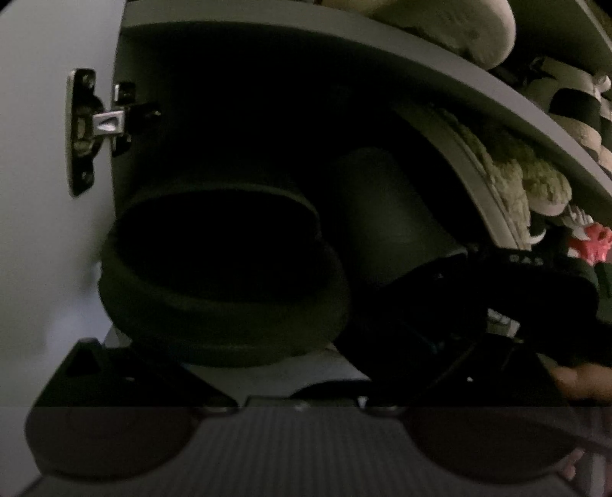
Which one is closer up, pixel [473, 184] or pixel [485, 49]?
From the camera's viewpoint, the closer of pixel [473, 184] and pixel [485, 49] is pixel [485, 49].

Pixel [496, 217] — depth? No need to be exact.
The depth of pixel [496, 217] is 20cm.

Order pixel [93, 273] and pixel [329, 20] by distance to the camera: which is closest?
Of pixel [93, 273] and pixel [329, 20], nearest the camera position is pixel [329, 20].

